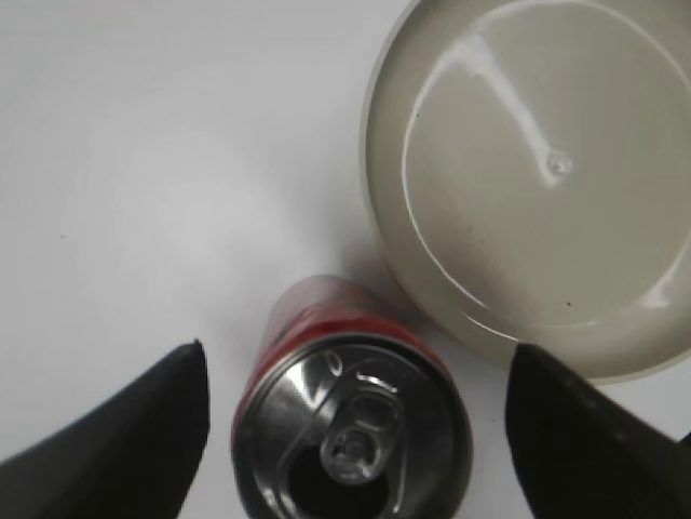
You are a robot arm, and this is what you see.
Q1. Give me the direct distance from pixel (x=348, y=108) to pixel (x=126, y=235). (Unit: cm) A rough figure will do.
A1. I get 12cm.

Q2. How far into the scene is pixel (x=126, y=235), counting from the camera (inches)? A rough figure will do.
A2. Maybe 10in.

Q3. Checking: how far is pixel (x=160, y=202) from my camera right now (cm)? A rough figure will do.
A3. That's 25cm.

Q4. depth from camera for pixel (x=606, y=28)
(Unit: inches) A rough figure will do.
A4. Estimated at 10in.

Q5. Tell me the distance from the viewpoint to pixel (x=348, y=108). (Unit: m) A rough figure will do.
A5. About 0.25m.

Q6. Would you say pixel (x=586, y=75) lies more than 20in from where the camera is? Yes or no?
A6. No

